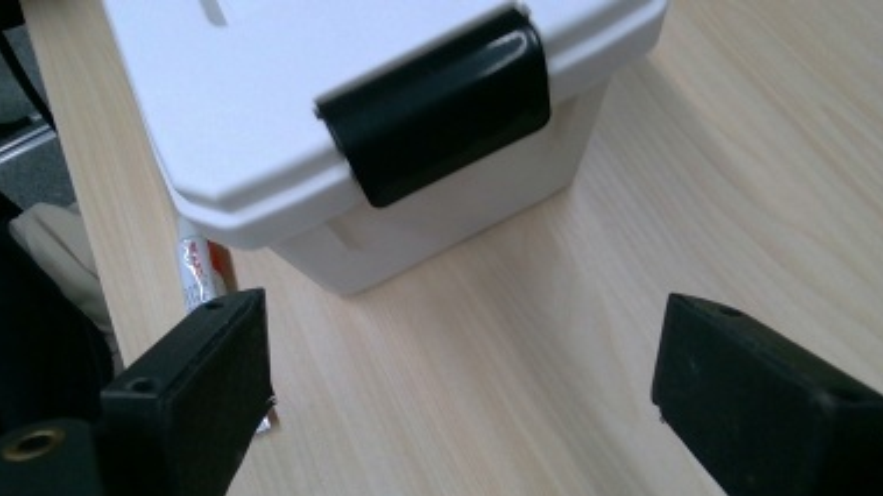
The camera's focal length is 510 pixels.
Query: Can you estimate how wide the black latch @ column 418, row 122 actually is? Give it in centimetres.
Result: Maybe 3.5 centimetres.
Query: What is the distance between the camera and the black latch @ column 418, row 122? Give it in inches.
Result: About 5.9 inches.
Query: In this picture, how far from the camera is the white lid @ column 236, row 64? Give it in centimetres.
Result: 16.3 centimetres from the camera.
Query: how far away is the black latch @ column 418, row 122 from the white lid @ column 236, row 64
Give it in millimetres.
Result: Roughly 64 millimetres.
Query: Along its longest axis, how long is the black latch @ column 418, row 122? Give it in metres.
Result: around 0.065 metres
